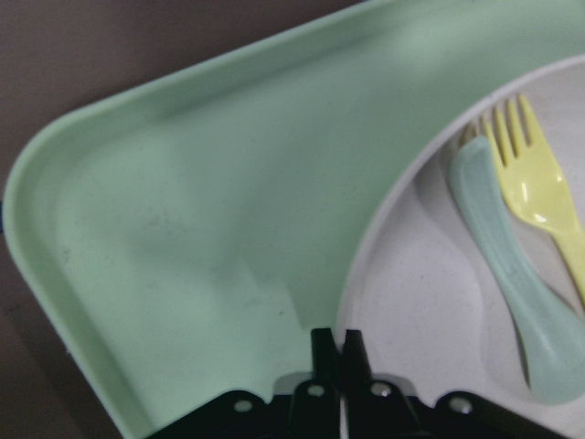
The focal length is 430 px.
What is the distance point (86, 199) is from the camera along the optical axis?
15.9 cm

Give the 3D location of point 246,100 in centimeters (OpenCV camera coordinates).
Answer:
(-2.1, -4.6, 16.7)

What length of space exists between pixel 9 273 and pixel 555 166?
0.226 m

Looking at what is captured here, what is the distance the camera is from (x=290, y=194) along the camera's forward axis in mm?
179

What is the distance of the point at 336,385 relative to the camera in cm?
11.5

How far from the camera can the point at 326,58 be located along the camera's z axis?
0.172m

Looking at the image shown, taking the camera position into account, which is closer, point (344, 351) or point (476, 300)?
point (344, 351)

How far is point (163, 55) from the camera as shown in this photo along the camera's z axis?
0.159 meters

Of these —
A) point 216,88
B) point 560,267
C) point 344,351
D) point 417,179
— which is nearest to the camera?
point 344,351

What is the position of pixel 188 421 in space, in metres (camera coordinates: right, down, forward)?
(-0.026, 0.047, 0.098)

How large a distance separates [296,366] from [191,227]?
8.0cm

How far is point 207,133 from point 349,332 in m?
0.091

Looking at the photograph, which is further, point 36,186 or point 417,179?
point 417,179

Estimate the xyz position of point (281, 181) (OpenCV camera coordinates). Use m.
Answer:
(-0.008, -0.015, 0.177)

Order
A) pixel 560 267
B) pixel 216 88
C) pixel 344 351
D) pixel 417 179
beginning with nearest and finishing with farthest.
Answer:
1. pixel 344 351
2. pixel 216 88
3. pixel 417 179
4. pixel 560 267

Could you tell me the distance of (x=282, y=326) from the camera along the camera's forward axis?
190mm

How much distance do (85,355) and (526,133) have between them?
20.4 centimetres

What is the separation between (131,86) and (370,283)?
12.4 centimetres

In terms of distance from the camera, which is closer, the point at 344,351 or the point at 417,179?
the point at 344,351

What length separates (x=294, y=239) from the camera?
18.4cm

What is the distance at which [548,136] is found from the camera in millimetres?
190

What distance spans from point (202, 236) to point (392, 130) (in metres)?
0.093

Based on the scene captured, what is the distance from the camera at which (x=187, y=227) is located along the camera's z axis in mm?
170
